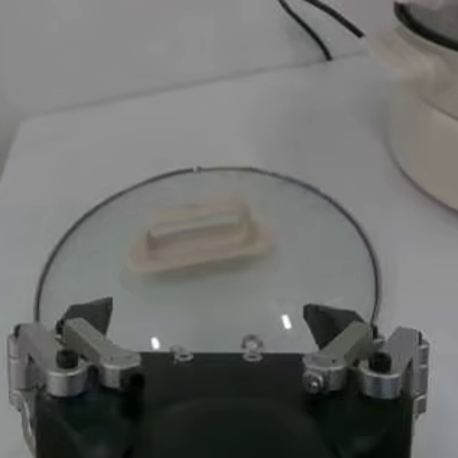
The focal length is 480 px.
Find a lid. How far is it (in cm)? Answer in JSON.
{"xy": [215, 247], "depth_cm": 37.4}
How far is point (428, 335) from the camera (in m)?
0.332
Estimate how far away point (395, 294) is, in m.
0.364
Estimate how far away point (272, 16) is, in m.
0.644
